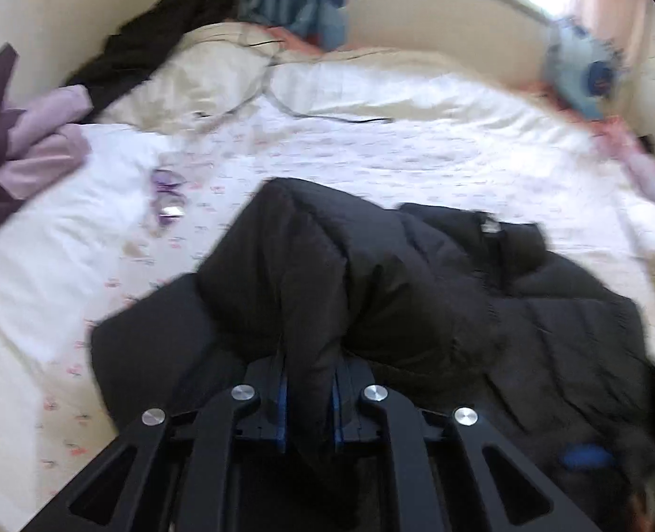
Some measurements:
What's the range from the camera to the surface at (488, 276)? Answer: About 0.288 m
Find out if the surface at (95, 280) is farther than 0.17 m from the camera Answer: Yes
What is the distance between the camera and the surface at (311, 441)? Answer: About 0.082 m
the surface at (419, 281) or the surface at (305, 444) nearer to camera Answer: The surface at (305, 444)
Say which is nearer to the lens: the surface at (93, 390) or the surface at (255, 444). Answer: The surface at (255, 444)
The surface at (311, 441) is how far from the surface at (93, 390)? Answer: About 0.237 m
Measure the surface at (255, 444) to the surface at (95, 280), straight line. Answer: About 0.309 m
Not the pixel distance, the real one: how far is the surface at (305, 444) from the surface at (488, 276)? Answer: About 0.280 m
